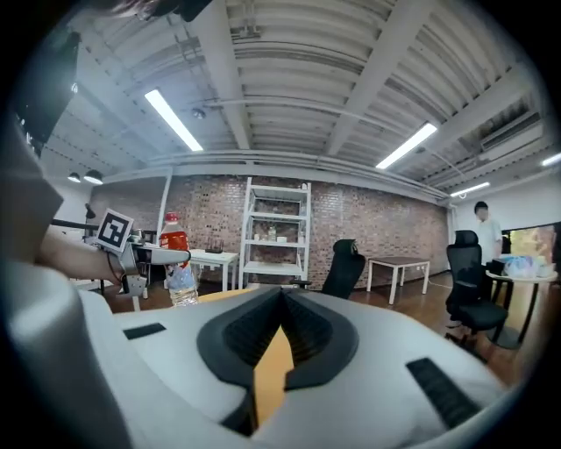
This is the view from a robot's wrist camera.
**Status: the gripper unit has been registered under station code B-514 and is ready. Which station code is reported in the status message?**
The reported station code is B-514.

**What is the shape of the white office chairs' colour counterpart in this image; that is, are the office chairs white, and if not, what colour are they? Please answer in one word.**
Black

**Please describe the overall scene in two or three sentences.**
The photograph shows an indoor room with a brick wall, a white metal shelving unit, several tables and black office chairs beneath a ceiling with bright strip lights. A light-coloured device with dark jaws fills the foreground, and a clear plastic bottle with a red label and a red cap is visible on the left. A person in a light-coloured top stands on the right near a round table.

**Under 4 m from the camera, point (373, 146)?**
Yes.

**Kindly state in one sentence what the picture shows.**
The picture shows a wide-angle view from a gripper of a workspace with a brick wall, shelves, tables, office chairs and a person standing on the right.

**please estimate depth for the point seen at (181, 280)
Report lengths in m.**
About 0.24 m.

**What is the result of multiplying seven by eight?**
Seven multiplied by eight is fifty-six.

